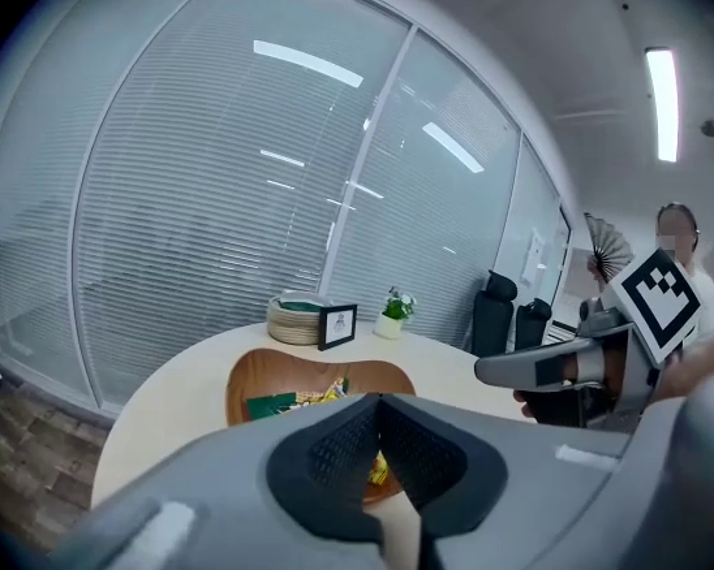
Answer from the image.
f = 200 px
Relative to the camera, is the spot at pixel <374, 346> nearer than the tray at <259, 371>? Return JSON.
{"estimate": false}

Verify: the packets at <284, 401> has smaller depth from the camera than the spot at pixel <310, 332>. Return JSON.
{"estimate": true}

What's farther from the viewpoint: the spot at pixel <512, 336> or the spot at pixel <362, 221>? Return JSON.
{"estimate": "spot at pixel <512, 336>"}

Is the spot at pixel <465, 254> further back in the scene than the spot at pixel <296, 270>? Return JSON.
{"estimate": true}

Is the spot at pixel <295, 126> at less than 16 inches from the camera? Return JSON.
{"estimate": false}

